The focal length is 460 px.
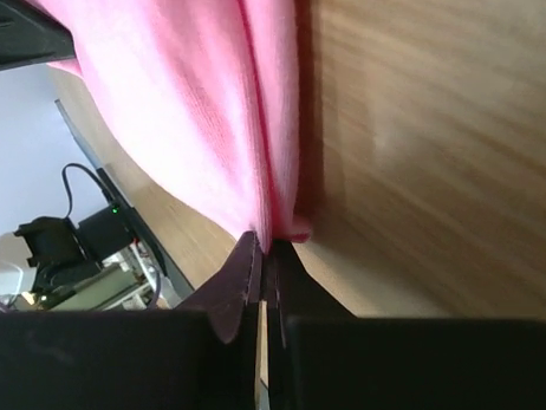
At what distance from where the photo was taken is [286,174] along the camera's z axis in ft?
0.39

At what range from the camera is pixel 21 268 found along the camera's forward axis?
542 millimetres

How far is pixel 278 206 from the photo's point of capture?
0.418 ft

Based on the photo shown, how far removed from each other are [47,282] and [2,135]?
0.36m

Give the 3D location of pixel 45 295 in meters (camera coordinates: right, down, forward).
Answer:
(-0.293, 0.117, 0.598)

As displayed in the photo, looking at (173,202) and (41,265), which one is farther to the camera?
(41,265)

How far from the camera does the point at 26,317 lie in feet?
0.11

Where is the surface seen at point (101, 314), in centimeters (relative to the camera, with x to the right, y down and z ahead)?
(-1.3, 0.8, 3.4)

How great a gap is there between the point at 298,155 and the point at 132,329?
8.9 cm

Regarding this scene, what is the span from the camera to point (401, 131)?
84 millimetres

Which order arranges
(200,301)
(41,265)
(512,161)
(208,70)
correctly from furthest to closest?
1. (41,265)
2. (208,70)
3. (200,301)
4. (512,161)

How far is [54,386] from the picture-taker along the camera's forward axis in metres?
0.03

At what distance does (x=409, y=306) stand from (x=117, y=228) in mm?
564

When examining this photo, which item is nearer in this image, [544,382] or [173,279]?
[544,382]

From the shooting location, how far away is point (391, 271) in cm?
11.5

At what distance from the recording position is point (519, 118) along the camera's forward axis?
2.45 inches

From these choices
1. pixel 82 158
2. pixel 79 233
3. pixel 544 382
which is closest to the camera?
pixel 544 382

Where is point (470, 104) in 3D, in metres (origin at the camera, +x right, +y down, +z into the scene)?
(0.029, -0.015, 0.068)

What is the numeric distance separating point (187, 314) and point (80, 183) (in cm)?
95.0

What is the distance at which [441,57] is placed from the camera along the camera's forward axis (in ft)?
0.22

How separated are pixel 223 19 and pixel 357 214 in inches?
2.24

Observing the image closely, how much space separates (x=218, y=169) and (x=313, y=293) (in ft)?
0.25

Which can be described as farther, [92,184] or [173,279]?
[92,184]
